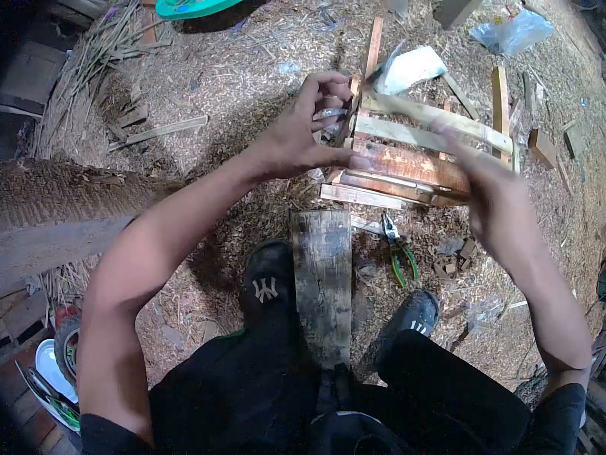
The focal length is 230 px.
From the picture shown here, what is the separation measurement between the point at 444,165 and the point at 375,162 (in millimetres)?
85

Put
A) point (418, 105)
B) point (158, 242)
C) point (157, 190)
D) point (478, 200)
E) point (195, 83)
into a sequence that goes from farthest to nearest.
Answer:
1. point (195, 83)
2. point (157, 190)
3. point (418, 105)
4. point (158, 242)
5. point (478, 200)

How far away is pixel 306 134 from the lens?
229 millimetres

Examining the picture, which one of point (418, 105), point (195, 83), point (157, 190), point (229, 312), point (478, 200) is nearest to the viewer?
point (478, 200)

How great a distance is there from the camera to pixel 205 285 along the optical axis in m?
0.546

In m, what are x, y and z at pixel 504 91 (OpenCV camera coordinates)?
(0.304, -0.221, 0.210)

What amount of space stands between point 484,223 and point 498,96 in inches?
9.87

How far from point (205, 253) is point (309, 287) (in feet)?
0.851

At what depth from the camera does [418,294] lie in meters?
0.487

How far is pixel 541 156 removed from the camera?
392 mm

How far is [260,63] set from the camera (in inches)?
17.35

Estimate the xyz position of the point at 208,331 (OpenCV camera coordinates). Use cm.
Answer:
(-26.9, 28.2, 56.4)

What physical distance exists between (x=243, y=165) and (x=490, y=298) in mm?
682

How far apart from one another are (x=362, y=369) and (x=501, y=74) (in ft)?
2.373

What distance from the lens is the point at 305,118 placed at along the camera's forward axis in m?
0.227

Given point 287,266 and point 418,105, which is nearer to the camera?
point 418,105

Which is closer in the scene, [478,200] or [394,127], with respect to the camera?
[478,200]

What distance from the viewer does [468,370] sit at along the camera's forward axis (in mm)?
243

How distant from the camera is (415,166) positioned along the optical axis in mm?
233

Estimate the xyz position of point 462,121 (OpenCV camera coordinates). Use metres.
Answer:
(0.197, -0.138, 0.221)

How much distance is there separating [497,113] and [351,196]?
1.096ft

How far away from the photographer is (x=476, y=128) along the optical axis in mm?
220

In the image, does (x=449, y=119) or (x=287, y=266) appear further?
(x=287, y=266)
